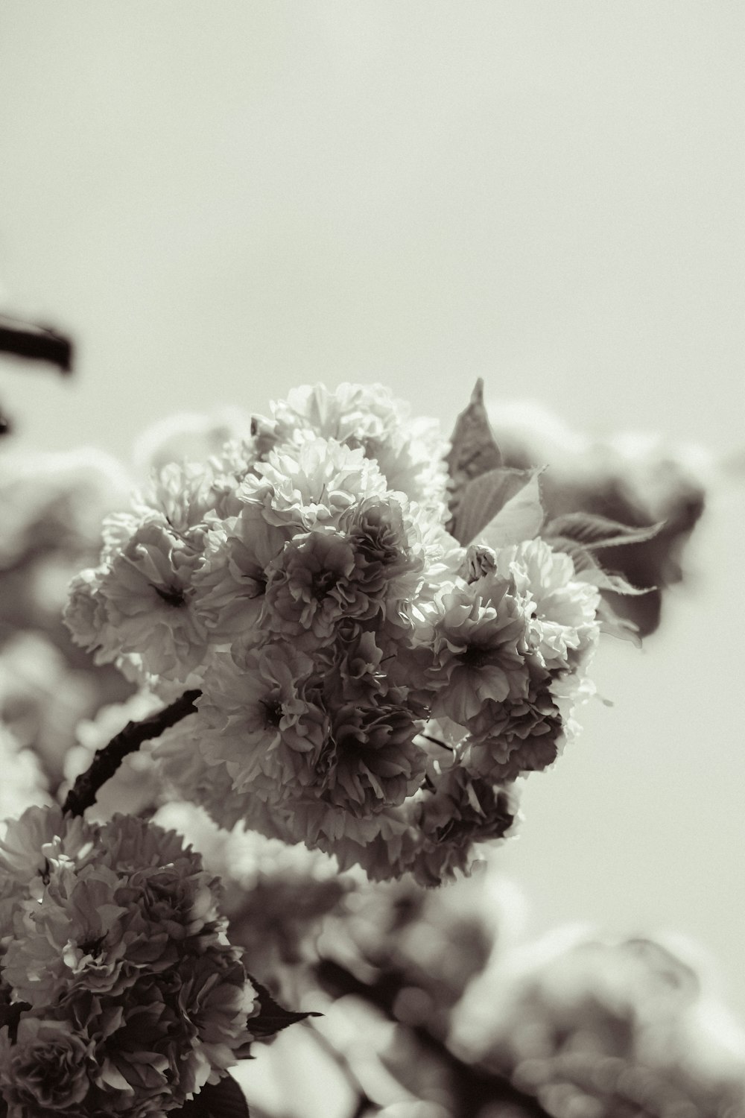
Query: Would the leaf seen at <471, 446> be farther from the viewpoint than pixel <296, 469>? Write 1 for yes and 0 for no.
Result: 1
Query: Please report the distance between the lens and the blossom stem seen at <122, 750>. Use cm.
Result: 30
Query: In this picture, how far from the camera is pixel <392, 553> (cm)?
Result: 26
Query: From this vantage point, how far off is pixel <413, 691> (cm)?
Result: 27
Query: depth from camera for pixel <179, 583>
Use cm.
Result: 28
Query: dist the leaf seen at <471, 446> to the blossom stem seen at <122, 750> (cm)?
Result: 12
